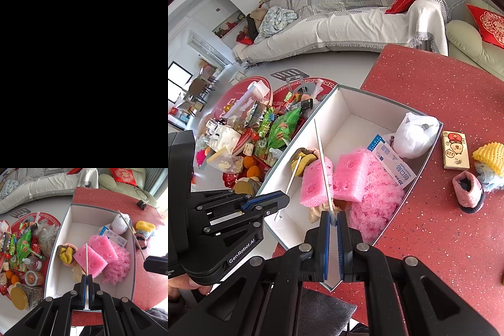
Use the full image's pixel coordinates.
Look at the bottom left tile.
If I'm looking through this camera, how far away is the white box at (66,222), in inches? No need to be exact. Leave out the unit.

9

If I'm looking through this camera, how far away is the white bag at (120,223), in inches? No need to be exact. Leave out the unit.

8

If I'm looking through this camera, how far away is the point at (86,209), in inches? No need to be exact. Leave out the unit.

9

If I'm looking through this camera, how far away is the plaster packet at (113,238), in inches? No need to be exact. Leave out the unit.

9

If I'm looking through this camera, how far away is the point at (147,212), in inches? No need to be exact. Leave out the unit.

16

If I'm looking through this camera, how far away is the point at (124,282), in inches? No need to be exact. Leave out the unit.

8

